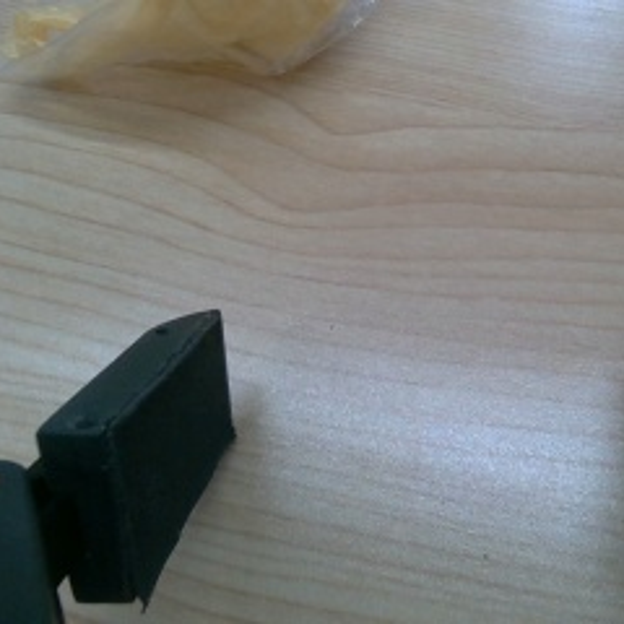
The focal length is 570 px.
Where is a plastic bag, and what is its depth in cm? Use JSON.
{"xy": [263, 35], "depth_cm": 13.8}
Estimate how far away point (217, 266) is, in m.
0.120
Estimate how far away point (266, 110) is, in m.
0.142
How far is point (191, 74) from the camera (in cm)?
14.9
